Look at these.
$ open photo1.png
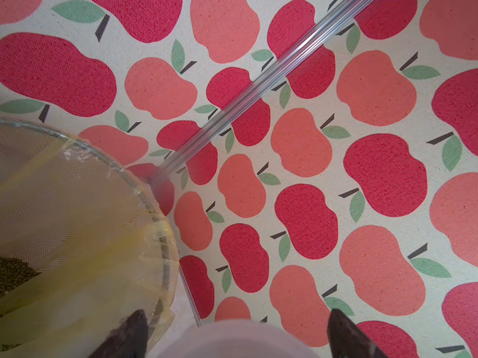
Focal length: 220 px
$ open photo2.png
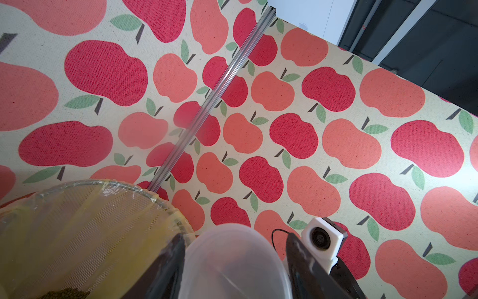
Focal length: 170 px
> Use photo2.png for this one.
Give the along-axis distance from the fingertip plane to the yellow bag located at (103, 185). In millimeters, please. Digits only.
165
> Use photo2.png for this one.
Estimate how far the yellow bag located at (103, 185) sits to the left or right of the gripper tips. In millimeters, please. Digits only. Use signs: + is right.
-227
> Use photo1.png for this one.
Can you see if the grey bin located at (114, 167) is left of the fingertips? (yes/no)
yes
